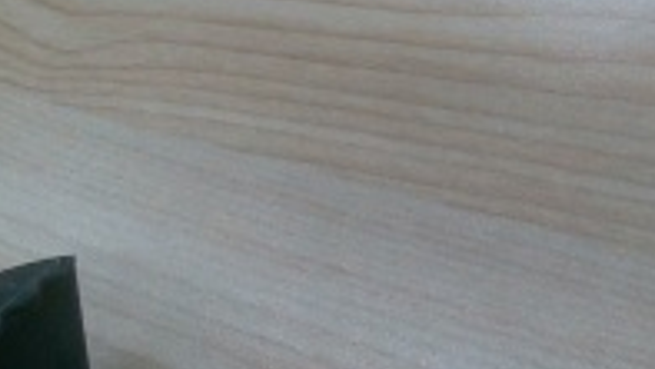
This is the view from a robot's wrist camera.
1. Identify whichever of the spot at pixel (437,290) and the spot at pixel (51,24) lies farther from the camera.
The spot at pixel (51,24).
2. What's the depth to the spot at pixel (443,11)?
13.0 cm.
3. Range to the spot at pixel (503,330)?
10.0 cm.
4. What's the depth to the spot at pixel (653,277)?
10.2 cm.
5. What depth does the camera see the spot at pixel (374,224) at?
10.9 cm.
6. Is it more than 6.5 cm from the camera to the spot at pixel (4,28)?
Yes.
